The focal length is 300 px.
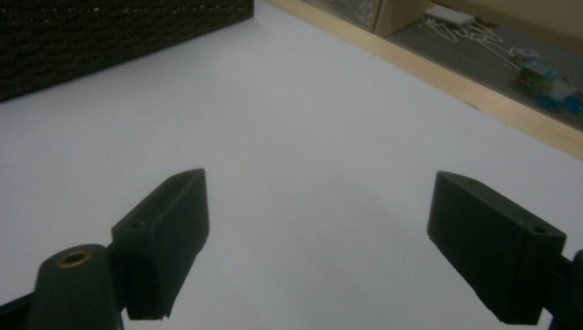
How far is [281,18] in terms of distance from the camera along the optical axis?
19.96 inches

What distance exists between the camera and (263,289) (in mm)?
218

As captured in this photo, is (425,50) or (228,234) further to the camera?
(425,50)

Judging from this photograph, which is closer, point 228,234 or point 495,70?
point 228,234

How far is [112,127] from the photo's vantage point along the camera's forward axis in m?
0.32

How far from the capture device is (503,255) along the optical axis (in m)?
0.07

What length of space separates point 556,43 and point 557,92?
397 millimetres

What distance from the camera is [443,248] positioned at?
0.09 meters

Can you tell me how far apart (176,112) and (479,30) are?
229.5 centimetres

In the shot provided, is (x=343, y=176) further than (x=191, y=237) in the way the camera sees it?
Yes

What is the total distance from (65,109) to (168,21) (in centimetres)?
17.4

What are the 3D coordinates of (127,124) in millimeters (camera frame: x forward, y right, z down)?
(321, -177, -44)

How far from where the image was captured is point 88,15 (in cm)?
33.9

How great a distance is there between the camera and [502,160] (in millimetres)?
315

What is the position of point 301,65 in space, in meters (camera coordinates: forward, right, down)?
(0.416, 0.015, -0.139)

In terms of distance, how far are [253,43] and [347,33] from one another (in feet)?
0.59

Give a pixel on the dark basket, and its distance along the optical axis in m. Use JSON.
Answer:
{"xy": [103, 33], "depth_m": 0.359}

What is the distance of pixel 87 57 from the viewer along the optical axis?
1.181ft
